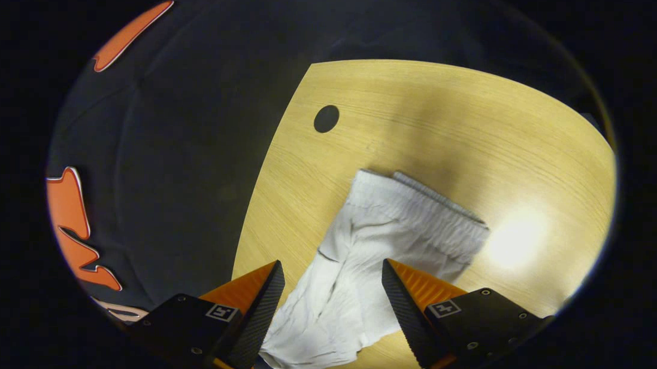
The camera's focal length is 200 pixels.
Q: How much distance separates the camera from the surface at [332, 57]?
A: Approx. 358 millimeters.
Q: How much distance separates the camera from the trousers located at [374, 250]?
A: Approx. 199 millimeters.
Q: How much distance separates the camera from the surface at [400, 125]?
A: Approx. 223 millimeters.
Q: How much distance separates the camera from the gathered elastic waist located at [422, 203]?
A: Approx. 188 millimeters.
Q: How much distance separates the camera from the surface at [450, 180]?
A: Approx. 176 millimeters.
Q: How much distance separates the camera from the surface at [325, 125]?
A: Approx. 307 millimeters.
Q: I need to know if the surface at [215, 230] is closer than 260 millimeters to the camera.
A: No.
